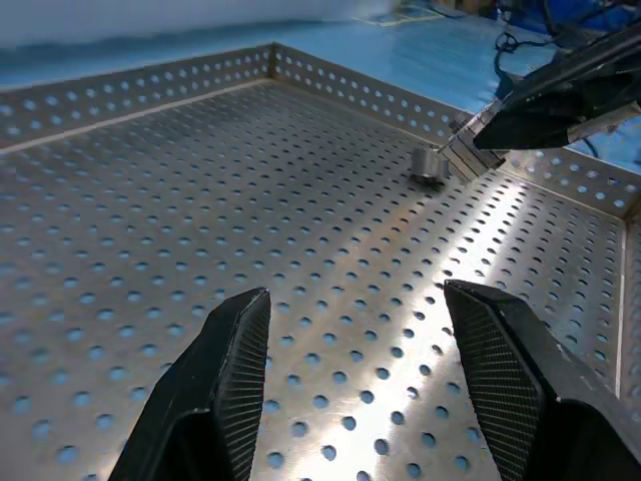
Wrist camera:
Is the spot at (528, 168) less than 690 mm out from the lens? yes
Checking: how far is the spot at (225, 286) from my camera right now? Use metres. The estimated depth of the spot at (225, 286) from the camera is 0.219 m.
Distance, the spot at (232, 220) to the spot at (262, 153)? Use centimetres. The distance separating the spot at (232, 220) and the spot at (262, 153) is roughly 10.1 cm.
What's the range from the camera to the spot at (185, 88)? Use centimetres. From the viewpoint of this photo, the spot at (185, 88) is 40.5 cm away.
